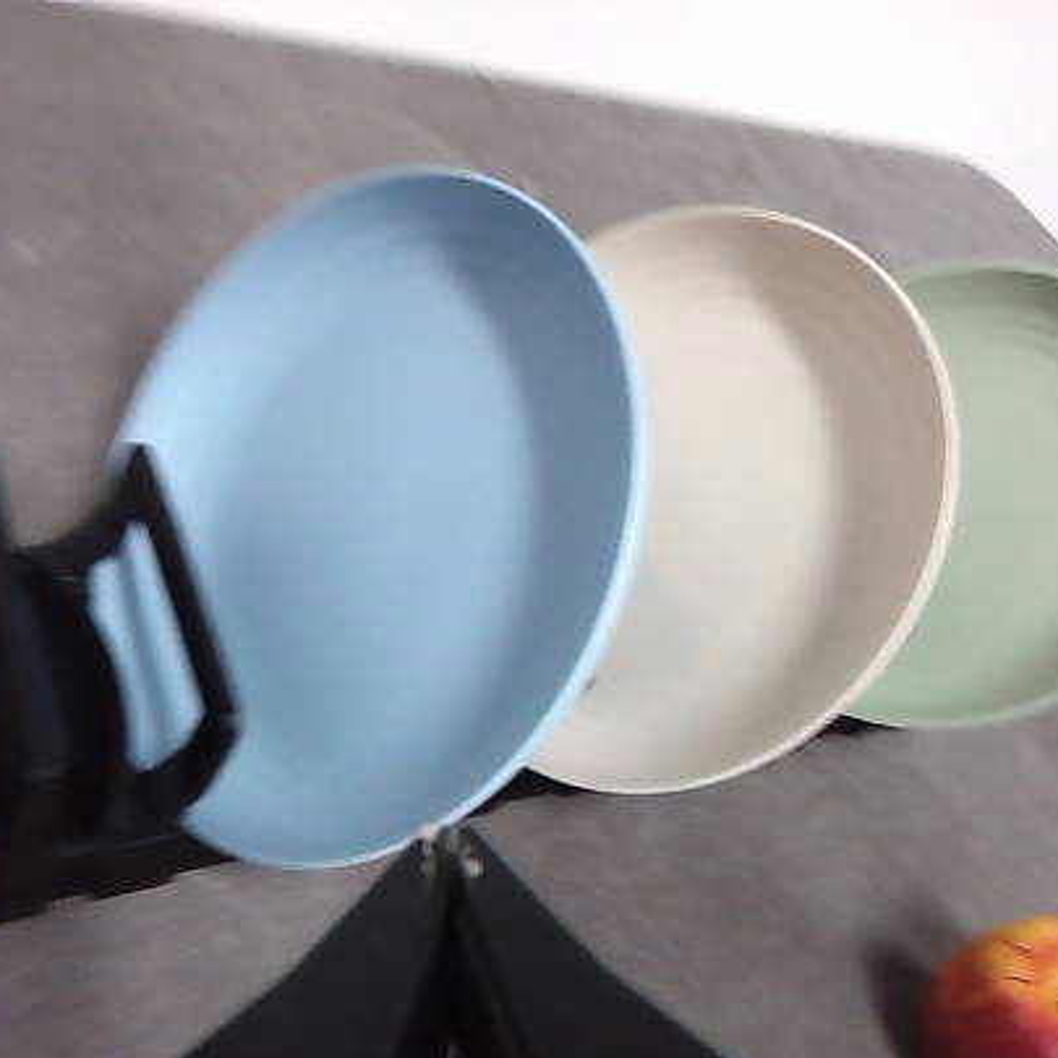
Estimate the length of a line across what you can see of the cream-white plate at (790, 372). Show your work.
Real size: about 18.5 cm
Opposite edges: (728, 778), (790, 217)
Size in pixels = sqrt((790 - 728)^2 + (778 - 217)^2) = 564 px
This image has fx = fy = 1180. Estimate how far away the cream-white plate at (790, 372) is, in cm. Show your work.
Depth = focal length * real size / size in pixels = 1180 * 18.5 / 564 = 38.7 cm
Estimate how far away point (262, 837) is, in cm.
34.1
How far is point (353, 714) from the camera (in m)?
0.35
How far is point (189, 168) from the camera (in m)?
0.61
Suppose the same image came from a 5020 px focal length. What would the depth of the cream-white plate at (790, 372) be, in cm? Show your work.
Depth = focal length * real size / size in pixels = 5020 * 18.5 / 564 = 164.7 cm
